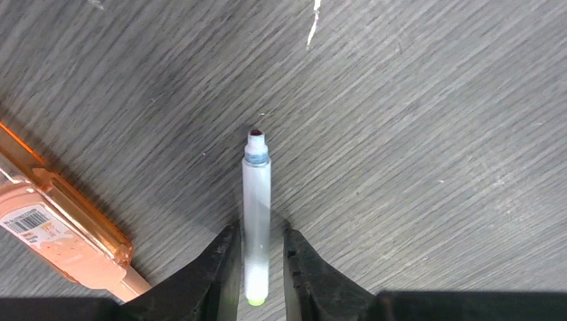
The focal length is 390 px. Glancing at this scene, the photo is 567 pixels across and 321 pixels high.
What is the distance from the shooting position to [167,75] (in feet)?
0.357

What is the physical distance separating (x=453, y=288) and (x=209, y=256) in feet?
0.441

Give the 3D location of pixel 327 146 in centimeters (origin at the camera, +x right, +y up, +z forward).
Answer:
(1.4, 0.5, 12.9)

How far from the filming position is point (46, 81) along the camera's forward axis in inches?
4.17

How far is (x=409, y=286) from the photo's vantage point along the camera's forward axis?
0.590 ft

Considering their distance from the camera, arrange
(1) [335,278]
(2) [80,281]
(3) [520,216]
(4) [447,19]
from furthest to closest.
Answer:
(3) [520,216]
(2) [80,281]
(4) [447,19]
(1) [335,278]

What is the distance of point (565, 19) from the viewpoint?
114mm

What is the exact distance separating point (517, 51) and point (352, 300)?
91mm

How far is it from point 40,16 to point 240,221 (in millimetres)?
88

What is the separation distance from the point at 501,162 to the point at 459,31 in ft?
0.181

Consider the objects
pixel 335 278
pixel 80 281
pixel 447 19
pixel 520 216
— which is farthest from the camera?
pixel 520 216

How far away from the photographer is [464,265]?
0.175m

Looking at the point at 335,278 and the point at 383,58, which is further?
the point at 383,58

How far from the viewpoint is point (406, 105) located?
0.124 m

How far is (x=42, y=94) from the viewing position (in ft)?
0.353

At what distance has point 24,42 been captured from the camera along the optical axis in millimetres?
99

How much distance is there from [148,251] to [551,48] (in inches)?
5.91

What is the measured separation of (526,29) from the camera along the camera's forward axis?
11.4cm

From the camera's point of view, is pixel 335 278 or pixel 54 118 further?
pixel 54 118

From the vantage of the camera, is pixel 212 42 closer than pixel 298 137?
Yes

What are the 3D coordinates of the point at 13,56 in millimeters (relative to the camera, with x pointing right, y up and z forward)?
(-71, 27, 101)

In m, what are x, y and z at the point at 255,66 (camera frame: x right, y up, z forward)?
(-0.008, 0.026, 0.111)

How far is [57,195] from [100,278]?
0.119 ft
